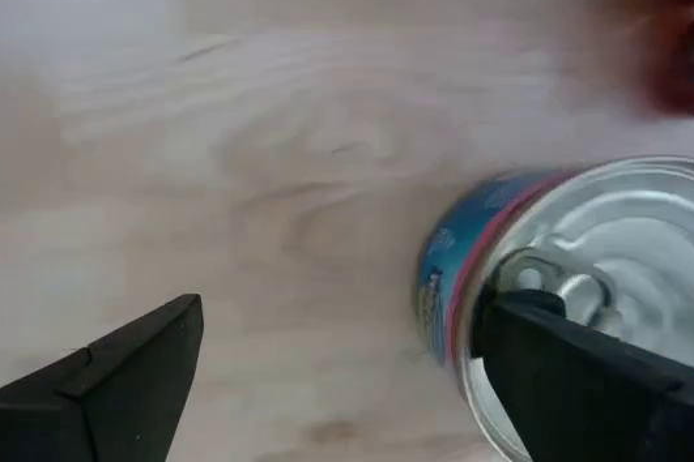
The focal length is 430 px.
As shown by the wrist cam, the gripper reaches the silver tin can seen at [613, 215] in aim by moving up.
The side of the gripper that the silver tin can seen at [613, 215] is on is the right.
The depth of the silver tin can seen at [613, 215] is 4 in.
